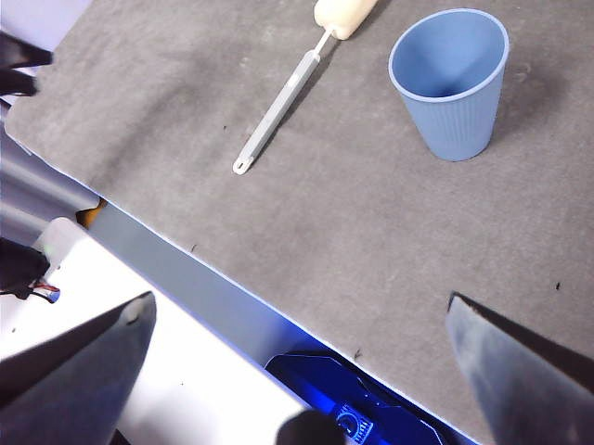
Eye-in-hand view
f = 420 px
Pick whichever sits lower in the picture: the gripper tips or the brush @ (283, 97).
the gripper tips
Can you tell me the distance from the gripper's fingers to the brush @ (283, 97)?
39.9 centimetres
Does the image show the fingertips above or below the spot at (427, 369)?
above
